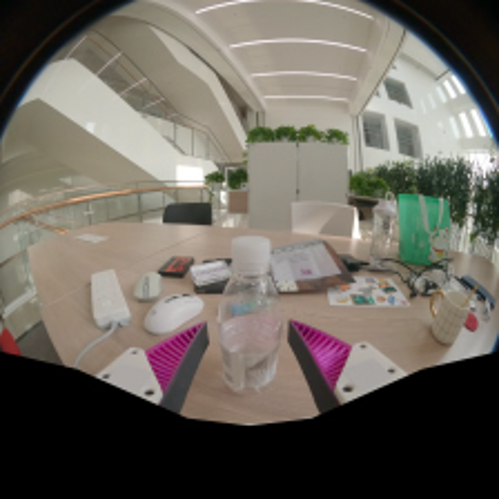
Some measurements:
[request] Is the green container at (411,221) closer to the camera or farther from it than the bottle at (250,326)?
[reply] farther
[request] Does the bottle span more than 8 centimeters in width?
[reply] no
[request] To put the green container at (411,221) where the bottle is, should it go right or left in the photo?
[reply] left
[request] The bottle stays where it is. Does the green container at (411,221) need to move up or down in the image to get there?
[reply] down
